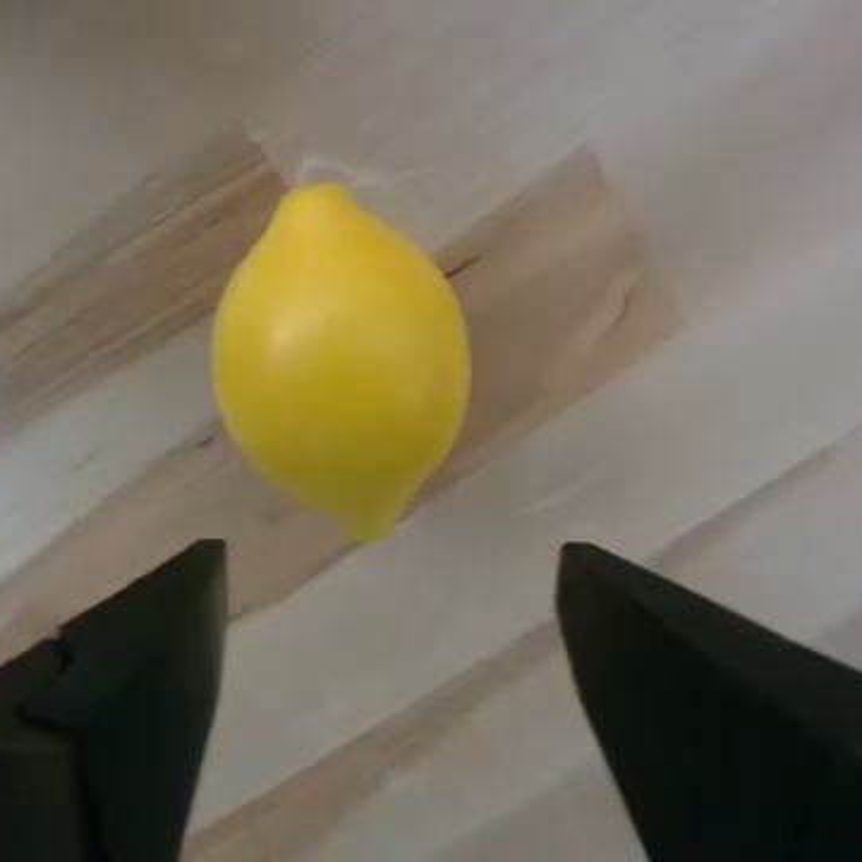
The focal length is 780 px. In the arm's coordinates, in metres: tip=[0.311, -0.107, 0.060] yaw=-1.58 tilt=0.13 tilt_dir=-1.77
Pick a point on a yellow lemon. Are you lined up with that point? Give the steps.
Yellow lemon: pixel (338, 360)
Going straight down, the gripper lands at: (357, 475)
Error right in the image ≈ -0.003 m
Error up in the image ≈ 0.022 m
Image right, in the arm's axes = (cos(yaw), sin(yaw)) = (cos(-1.58), sin(-1.58)) = (-0.009, -1.000)
Image up, in the arm's axes = (-sin(yaw), cos(yaw)) = (1.000, -0.009)
Move = error right × image right + error up × image up = -0.003 × (-0.009, -1.000) + 0.022 × (1.000, -0.009) = (0.022, 0.003) m
New position = tip + move = (0.311, -0.107) + (0.022, 0.003) = (0.333, -0.104) m
Length of the move = √(0.022² + 0.003²) = 0.022 m
Lined up (within 0.02 m)? 0.022 ≥ 0.02, so no
